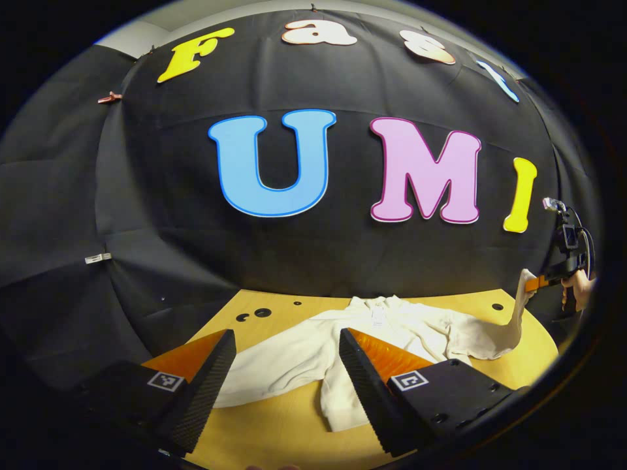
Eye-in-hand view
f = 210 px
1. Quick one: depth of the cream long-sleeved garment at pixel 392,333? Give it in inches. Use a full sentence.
In this image, the depth of the cream long-sleeved garment at pixel 392,333 is roughly 17.7 inches.
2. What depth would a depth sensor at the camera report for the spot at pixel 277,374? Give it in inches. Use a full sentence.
Looking through the camera, the spot at pixel 277,374 is about 12.7 inches away.
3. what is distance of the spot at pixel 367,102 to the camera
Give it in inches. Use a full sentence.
The camera is separated from the spot at pixel 367,102 by 15.2 inches.
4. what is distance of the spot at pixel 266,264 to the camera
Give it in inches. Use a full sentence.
Relative to the camera, the spot at pixel 266,264 sits at a depth of 23.7 inches.
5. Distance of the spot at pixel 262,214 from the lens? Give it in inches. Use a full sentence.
The spot at pixel 262,214 sits 19.0 inches from the camera.
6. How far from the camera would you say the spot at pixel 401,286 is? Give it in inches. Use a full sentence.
Seen from the camera, the spot at pixel 401,286 lies at a depth of 23.5 inches.
